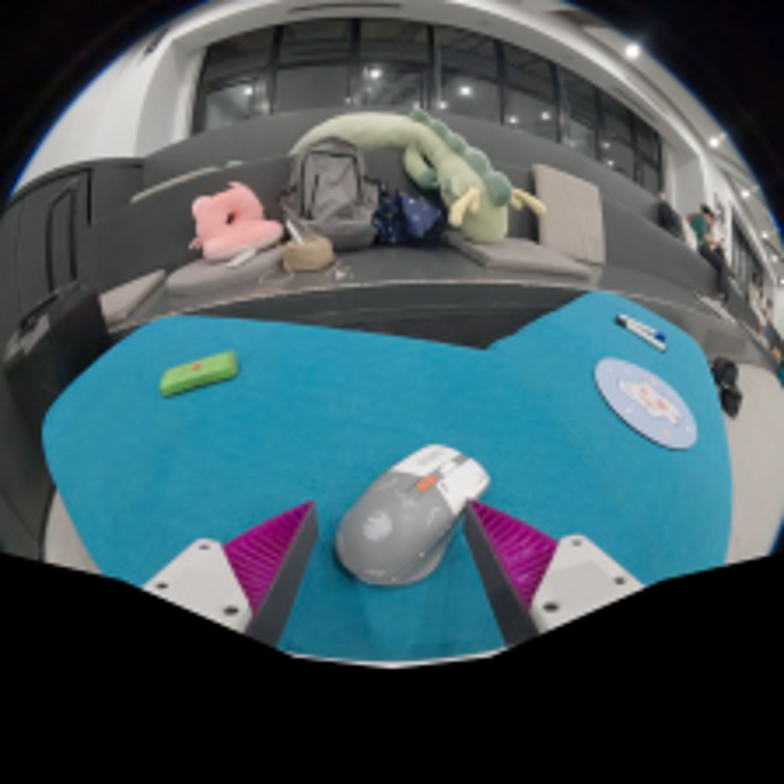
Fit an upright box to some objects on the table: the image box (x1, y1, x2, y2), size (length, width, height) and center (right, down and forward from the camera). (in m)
gray computer mouse: [336, 444, 490, 584], [0.096, 0.052, 0.060], [0.013, 0.081, 0.176] m

